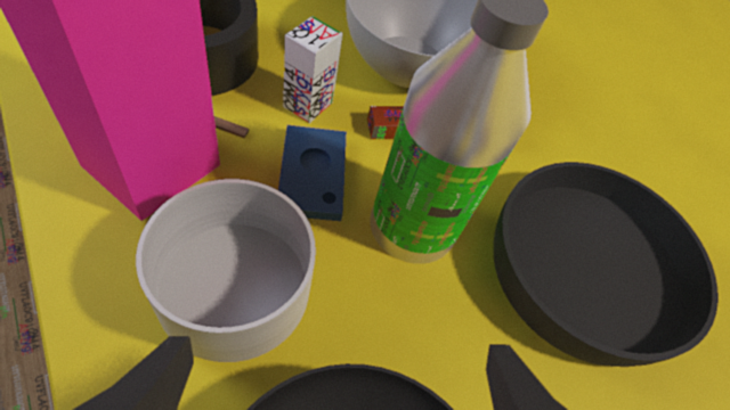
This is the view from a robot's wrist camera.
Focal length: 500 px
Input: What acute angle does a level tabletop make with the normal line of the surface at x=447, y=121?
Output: 27 deg
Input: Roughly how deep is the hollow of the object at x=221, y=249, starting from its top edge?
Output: 0.048 metres
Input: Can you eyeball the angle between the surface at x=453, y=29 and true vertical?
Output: 34 deg
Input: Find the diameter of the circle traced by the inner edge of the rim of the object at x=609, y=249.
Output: 0.142 metres
